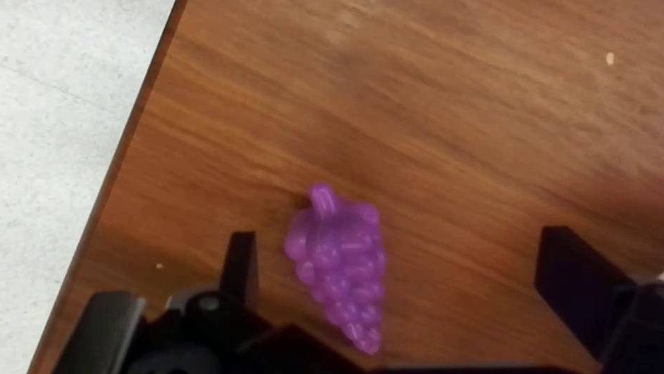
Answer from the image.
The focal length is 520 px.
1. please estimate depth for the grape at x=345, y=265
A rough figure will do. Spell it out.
twenty-one centimetres
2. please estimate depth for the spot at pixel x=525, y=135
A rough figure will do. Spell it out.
twenty-five centimetres
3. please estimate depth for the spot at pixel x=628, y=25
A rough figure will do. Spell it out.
twenty-five centimetres
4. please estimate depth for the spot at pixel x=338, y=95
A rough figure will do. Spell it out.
twenty-four centimetres
